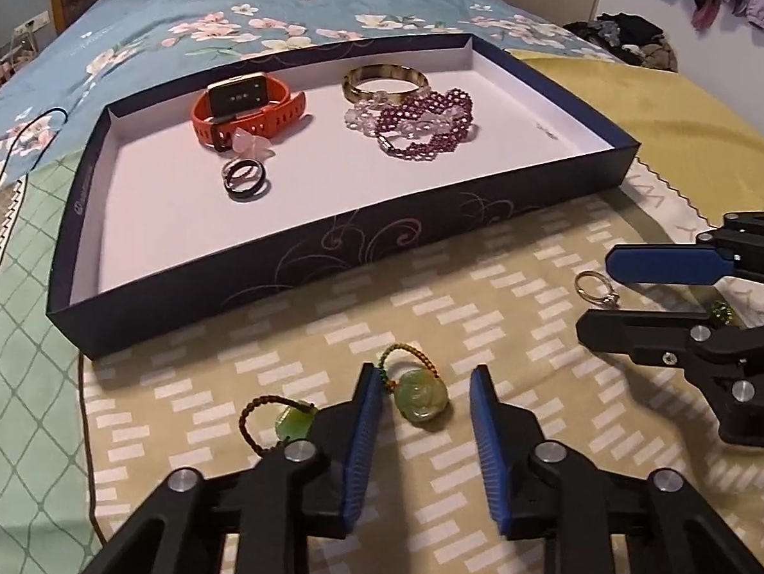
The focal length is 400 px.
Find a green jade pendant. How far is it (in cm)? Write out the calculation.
Location: (420, 396)
Opposite edges: (403, 374), (436, 415)
Apparent size = sqrt((436 - 403)^2 + (415 - 374)^2) = 53 px
Real size: about 1.7 cm
Depth = focal length * real size / apparent size = 400 * 1.7 / 53 = 12.8 cm
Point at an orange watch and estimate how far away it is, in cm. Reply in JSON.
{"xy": [250, 103], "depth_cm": 22.7}
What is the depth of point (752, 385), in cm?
7.6
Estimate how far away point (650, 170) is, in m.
0.24
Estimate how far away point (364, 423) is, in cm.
9.5
